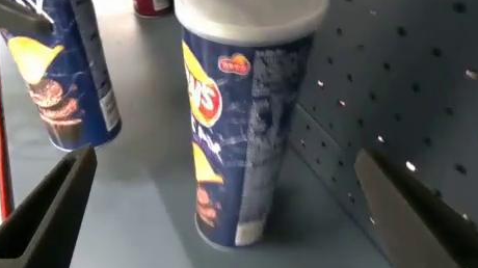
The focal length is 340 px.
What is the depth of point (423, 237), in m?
0.09
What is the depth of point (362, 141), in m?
0.27
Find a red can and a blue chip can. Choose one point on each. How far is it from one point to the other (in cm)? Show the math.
Red can: at (158, 4), depth ≈ 53.6 cm
Blue chip can: at (61, 63), depth ≈ 24.8 cm
Offset in the image plane ≈ 18.3 cm
Depth offset = 53.6 − 24.8 = 28.8 cm
Distance = √(offset in the image plane² + depth offset²) = √(18.3² + 28.8²) = 34.1 cm
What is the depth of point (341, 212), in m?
0.32
